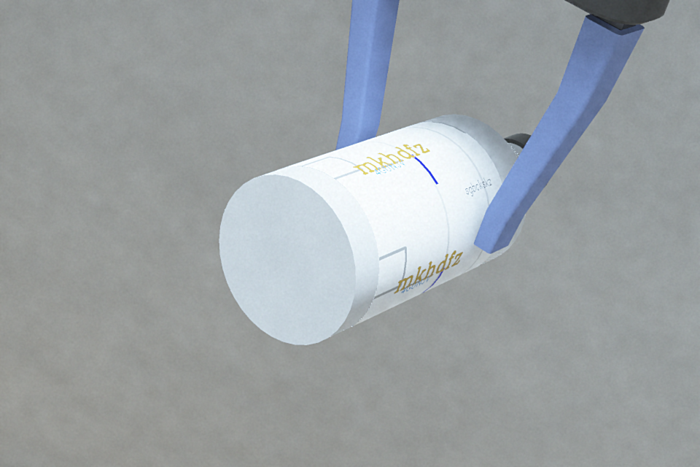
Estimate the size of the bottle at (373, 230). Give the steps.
Real size ≈ 12.3 cm
Edge pixels: (226, 280), (498, 189)
Size in pixels = √((498 − 226)² + (280 − 189)²) = 287 px
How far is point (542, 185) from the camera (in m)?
0.65
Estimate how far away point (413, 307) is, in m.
1.19
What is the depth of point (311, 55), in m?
1.02
